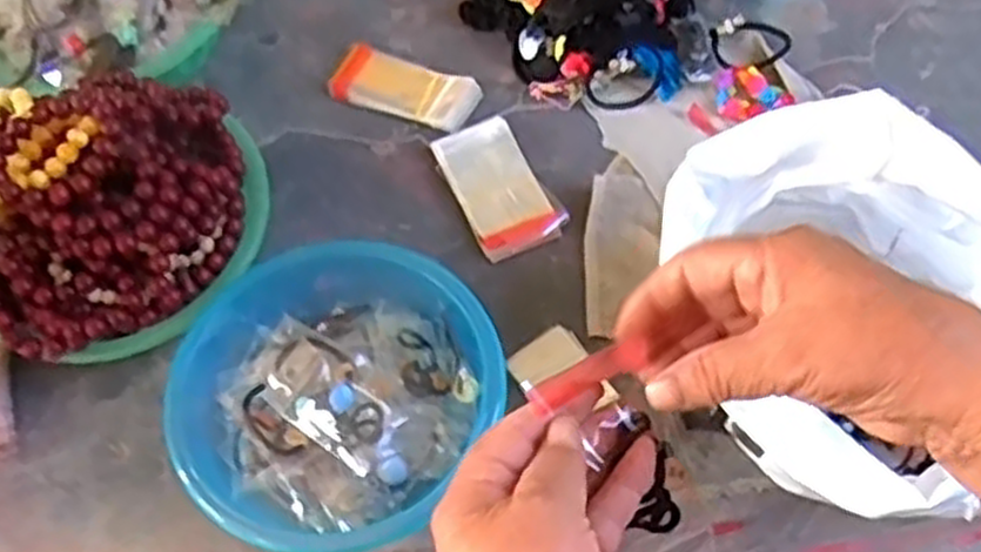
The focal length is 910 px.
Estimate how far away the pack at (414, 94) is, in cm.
79.5
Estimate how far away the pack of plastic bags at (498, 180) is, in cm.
74.1
